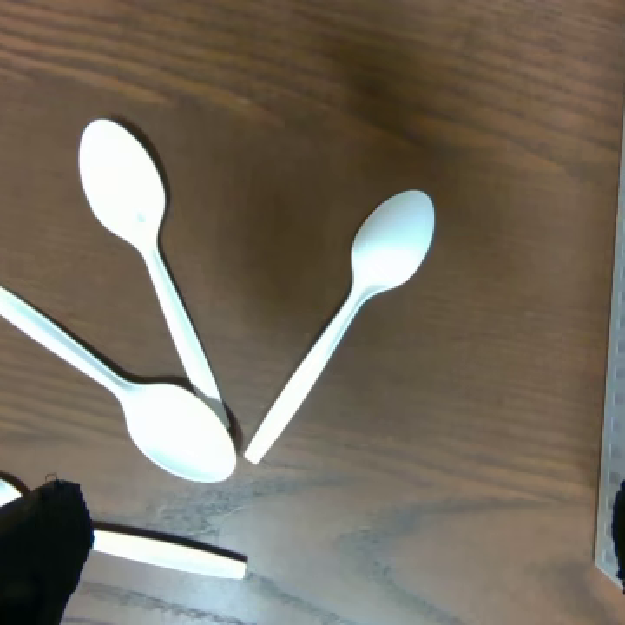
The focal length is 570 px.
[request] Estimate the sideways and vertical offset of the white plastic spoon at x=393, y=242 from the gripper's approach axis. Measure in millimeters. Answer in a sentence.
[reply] The in-plane displacement from the gripper axis to the white plastic spoon at x=393, y=242 amounts to 26 millimetres right and 27 millimetres down.
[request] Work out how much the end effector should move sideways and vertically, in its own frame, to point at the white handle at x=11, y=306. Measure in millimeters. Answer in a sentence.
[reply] The alignment correction needed for the white handle at x=11, y=306 in the tool frame is 169 millimetres left and 50 millimetres down.
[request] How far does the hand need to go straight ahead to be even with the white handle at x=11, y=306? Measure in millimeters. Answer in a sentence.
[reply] Only counting the approach direction, the white handle at x=11, y=306 is forward of the fingertip plane by 187 millimetres.
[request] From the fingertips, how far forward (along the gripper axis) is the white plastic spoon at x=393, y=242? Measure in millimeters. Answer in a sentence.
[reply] The white plastic spoon at x=393, y=242 lies ahead of the gripper tips, along the gripper axis, by 218 millimetres.
